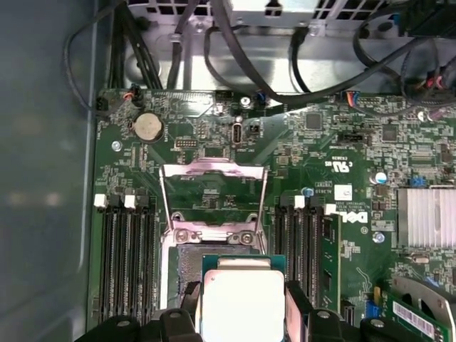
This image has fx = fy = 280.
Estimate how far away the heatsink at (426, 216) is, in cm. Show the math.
Physical size ≈ 4.1 cm
Opposite edges: (426, 189), (426, 246)
Size in pixels = 246 − 189 = 57 px
Distance = focal length × physical size / size in pixels = 280 × 4.1 / 57 = 20.1 cm
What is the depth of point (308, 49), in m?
0.231
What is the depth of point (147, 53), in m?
0.225
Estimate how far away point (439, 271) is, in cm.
20.8
